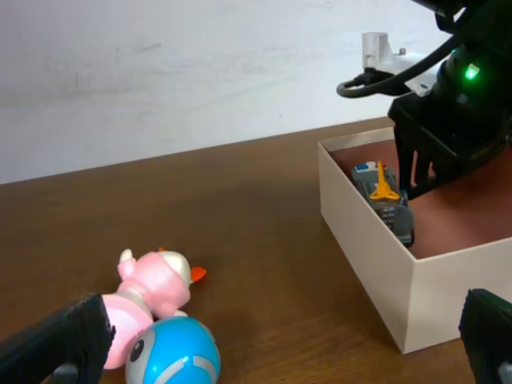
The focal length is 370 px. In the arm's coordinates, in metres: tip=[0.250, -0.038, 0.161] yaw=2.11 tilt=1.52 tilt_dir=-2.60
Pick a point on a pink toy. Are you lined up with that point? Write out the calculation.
Pink toy: at (153, 293)
Where the gripper would land if it went straight down: below the image
Offset right in the image: about -0.120 m
Offset up in the image: about 0.148 m
Image right, in the arm's axes = (cos(yaw), sin(yaw)) = (cos(2.11), sin(2.11)) = (-0.513, 0.858)
Image up, in the arm's axes = (-sin(yaw), cos(yaw)) = (-0.858, -0.513)
Move = offset right * image right + offset up * image up = -0.120 * (-0.513, 0.858) + 0.148 * (-0.858, -0.513) = (-0.065, -0.179) m
Goal = tip + move = (0.250, -0.038) + (-0.065, -0.179) = (0.185, -0.217) m
Distance to move = sqrt((-0.065)^2 + (-0.179)^2) = 0.190 m
Lined up (within 0.02 m)? 0.190 >= 0.02, so no
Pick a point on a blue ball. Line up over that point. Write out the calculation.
Blue ball: at (173, 357)
Where the gripper would land if it went straight down: below the image
Offset right in the image: about -0.078 m
Offset up in the image: about 0.074 m
Image right, in the arm's axes = (cos(yaw), sin(yaw)) = (cos(2.11), sin(2.11)) = (-0.513, 0.858)
Image up, in the arm's axes = (-sin(yaw), cos(yaw)) = (-0.858, -0.513)
Move = offset right * image right + offset up * image up = -0.078 * (-0.513, 0.858) + 0.074 * (-0.858, -0.513) = (-0.023, -0.105) m
Goal = tip + move = (0.250, -0.038) + (-0.023, -0.105) = (0.227, -0.143) m
Distance to move = sqrt((-0.023)^2 + (-0.105)^2) = 0.107 m
Lined up to begin with (within 0.02 m)? 0.107 >= 0.02, so no
